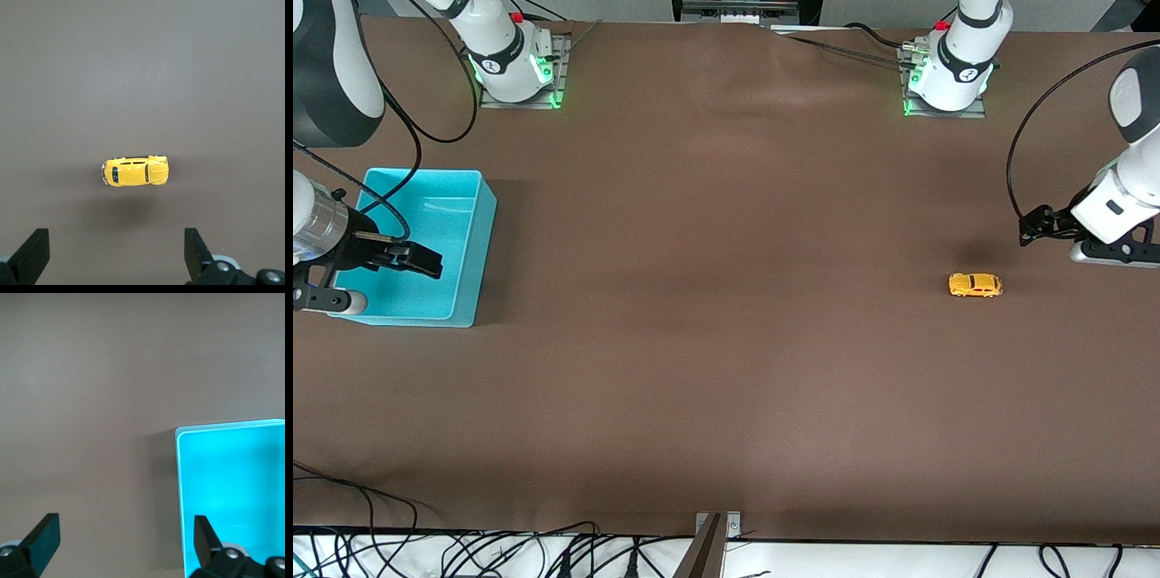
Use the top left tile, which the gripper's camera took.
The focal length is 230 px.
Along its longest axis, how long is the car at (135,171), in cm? 10.8 centimetres
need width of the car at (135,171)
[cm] 4.5 centimetres
